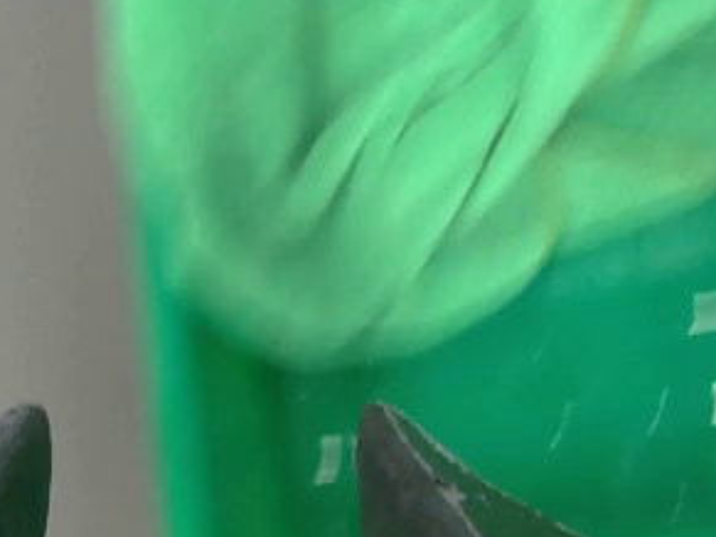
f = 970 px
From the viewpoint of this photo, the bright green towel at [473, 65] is 260 mm away.
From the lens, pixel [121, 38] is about 249 mm away.
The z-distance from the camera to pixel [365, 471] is 140 mm.
